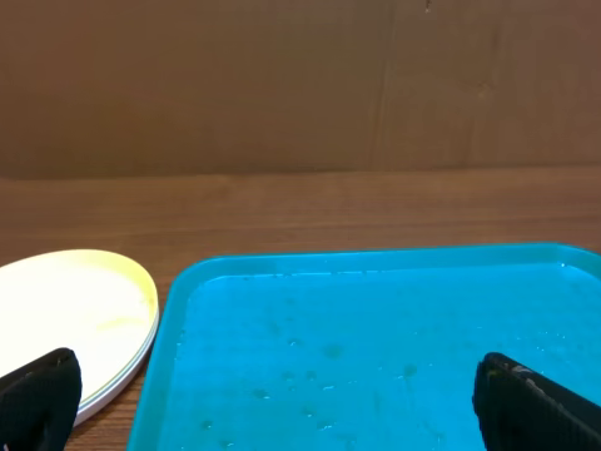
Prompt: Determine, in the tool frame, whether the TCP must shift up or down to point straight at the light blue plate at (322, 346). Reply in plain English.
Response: For pointing at the light blue plate at (322, 346), the required vertical shift in the gripper's own frame is down.

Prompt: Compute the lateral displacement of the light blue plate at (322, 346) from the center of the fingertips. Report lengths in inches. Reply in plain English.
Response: The lateral shift required before the jaws line up with the light blue plate at (322, 346) is 1.3 inches to the right.

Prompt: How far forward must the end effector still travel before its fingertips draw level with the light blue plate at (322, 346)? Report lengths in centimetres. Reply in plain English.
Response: To be level with the light blue plate at (322, 346), the gripper must still advance 16.8 centimetres.

